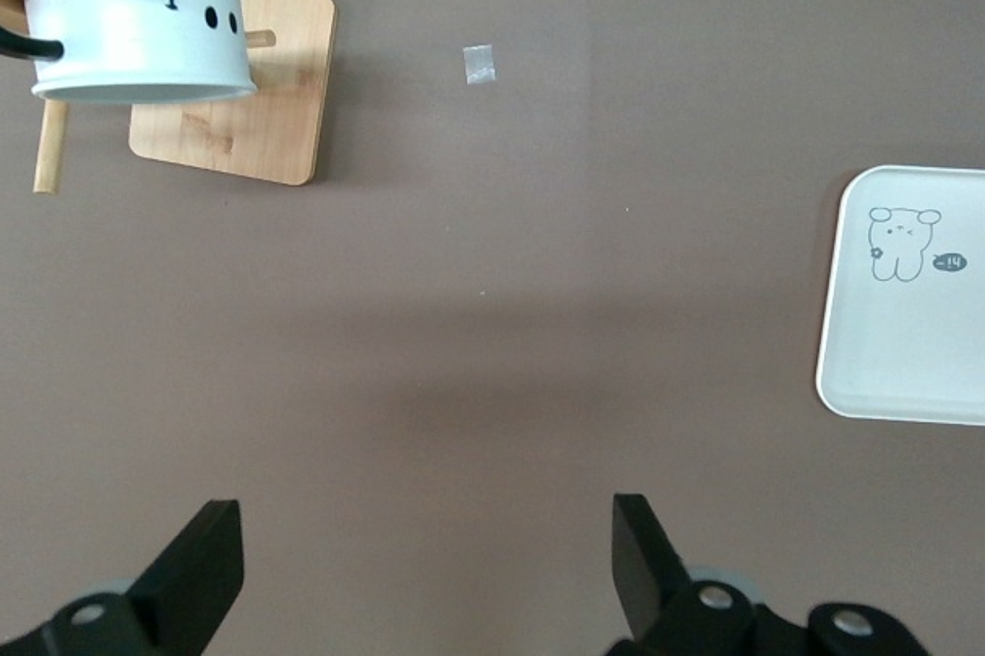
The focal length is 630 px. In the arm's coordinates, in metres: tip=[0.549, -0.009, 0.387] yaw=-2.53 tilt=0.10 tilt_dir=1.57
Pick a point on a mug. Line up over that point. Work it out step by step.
Mug: at (132, 2)
Where the gripper would land: (484, 269)
Gap right in the picture ≈ -0.130 m
Gap up in the picture ≈ 0.156 m
Picture right, in the arm's axes = (cos(yaw), sin(yaw)) = (cos(-2.53), sin(-2.53)) = (-0.819, -0.574)
Picture up, in the arm's axes = (-sin(yaw), cos(yaw)) = (0.574, -0.819)
Move = gap right * picture right + gap up * picture up = -0.130 * (-0.819, -0.574) + 0.156 * (0.574, -0.819) = (0.196, -0.053) m
New position = tip + move = (0.549, -0.009) + (0.196, -0.053) = (0.745, -0.062) m
Length of the move = sqrt(0.196^2 + (-0.053)^2) = 0.203 m
Lined up already (within 0.02 m)? 0.203 >= 0.02, so no
